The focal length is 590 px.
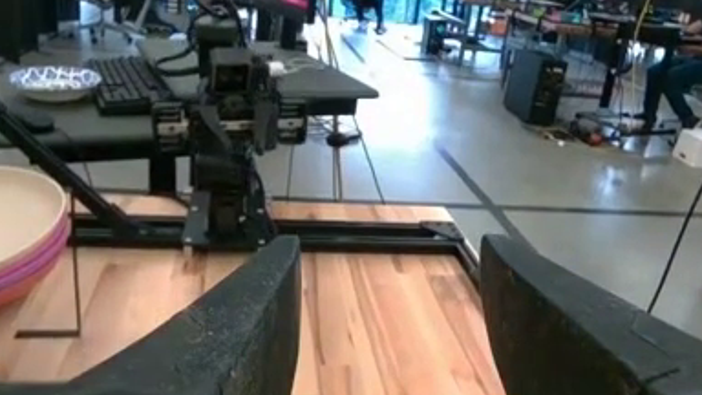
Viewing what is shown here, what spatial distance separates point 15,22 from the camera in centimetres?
456.0

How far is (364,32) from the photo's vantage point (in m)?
6.055

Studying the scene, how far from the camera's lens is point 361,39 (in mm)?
6027

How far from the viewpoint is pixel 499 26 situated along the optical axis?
19.211 ft

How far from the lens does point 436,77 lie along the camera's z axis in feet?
19.222

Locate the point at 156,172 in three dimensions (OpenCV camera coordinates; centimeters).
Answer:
(-39.5, -5.1, 119.4)

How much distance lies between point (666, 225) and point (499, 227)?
1036 millimetres

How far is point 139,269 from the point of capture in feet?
2.704

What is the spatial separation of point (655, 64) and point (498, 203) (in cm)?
231.0

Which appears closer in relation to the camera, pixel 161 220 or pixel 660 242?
pixel 161 220

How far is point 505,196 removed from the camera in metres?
3.495

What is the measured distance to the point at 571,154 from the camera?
14.369 ft

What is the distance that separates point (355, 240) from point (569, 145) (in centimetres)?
402.2

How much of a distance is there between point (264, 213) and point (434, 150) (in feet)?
10.815

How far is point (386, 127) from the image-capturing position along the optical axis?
14.835ft

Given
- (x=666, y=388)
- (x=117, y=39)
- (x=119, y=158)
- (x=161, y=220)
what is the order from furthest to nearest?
(x=117, y=39)
(x=119, y=158)
(x=161, y=220)
(x=666, y=388)

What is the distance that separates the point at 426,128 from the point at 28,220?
13.668 feet

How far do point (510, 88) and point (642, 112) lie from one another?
1.094 metres

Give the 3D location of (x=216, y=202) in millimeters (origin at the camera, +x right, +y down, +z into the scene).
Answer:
(-202, 6, 889)

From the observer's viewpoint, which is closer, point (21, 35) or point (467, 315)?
point (467, 315)

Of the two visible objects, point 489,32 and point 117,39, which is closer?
point 117,39

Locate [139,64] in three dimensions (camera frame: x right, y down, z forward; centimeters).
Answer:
(-54.1, -34.0, 148.5)

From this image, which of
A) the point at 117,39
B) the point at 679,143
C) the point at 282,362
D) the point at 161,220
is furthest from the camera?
the point at 117,39
